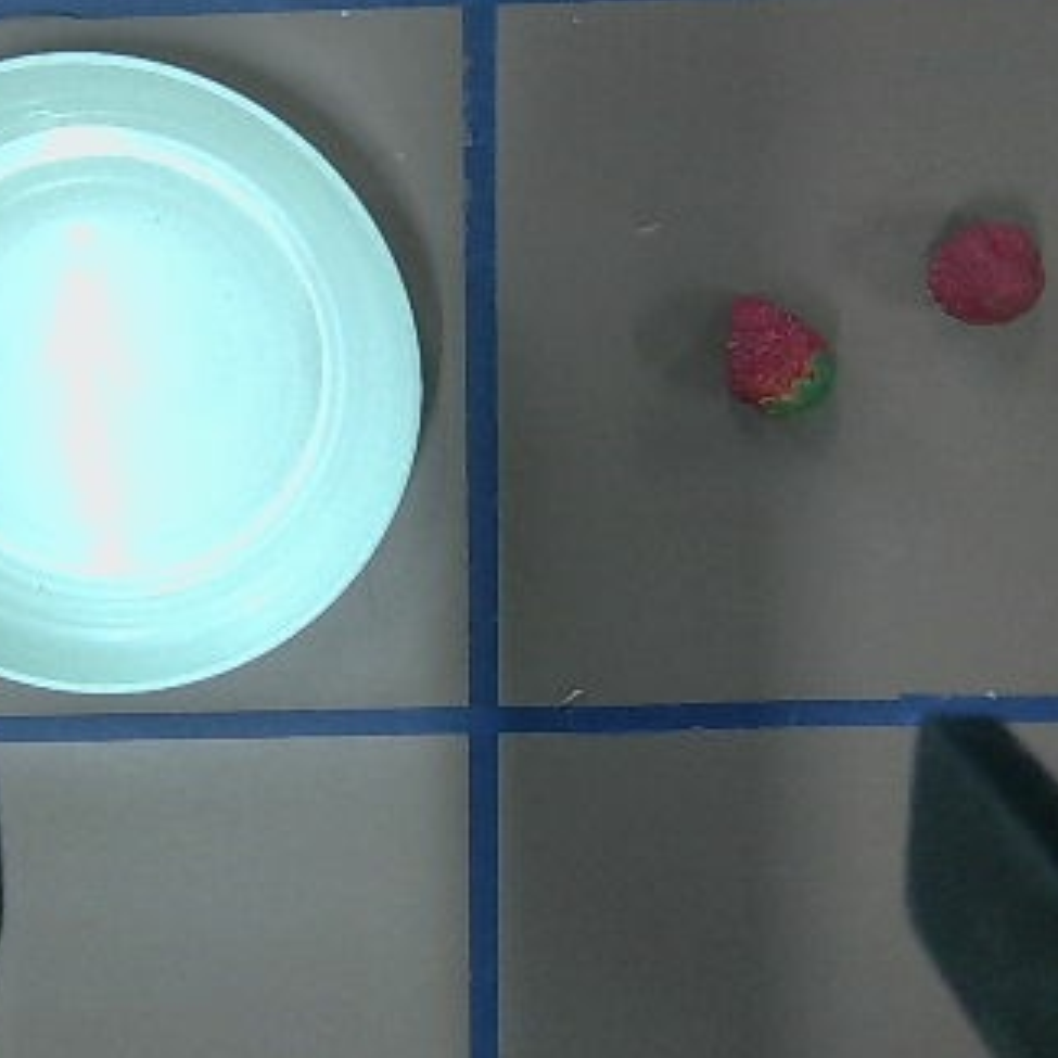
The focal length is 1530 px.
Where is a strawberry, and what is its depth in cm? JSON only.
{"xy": [782, 369], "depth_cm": 44.6}
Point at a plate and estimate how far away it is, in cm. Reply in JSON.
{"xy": [96, 389], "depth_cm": 47.4}
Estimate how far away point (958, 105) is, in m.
0.453
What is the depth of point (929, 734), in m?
0.141
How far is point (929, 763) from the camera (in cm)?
14.0
